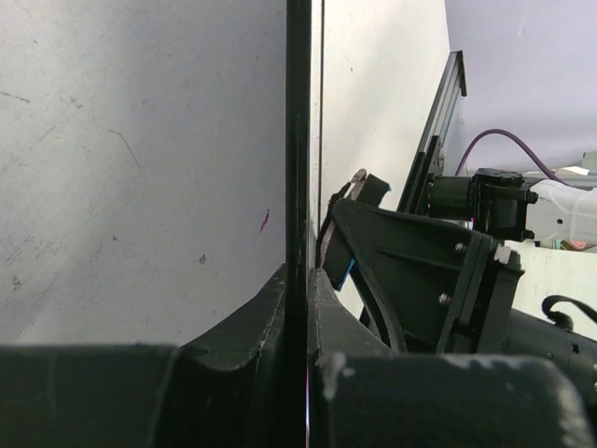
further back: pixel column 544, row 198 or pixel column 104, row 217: pixel column 544, row 198
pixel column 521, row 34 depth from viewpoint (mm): 622
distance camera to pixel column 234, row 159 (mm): 228
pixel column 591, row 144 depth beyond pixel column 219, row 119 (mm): 546
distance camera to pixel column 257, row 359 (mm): 67
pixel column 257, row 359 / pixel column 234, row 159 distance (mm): 173
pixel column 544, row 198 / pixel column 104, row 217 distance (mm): 450
